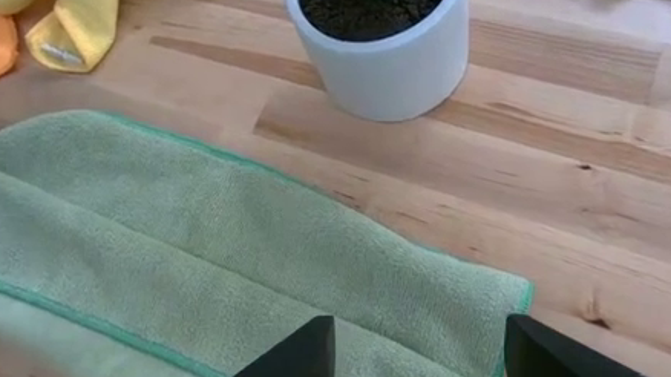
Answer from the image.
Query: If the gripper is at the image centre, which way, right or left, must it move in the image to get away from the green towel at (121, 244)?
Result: right
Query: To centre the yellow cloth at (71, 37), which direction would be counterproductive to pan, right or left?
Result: right
